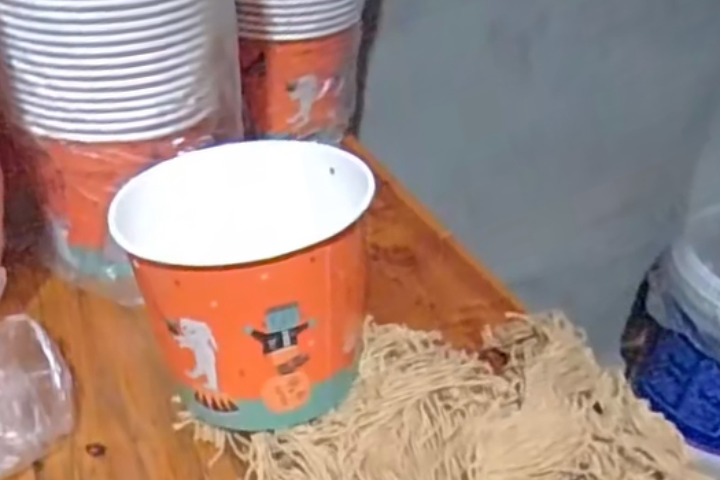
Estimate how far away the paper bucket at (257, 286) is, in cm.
52.2
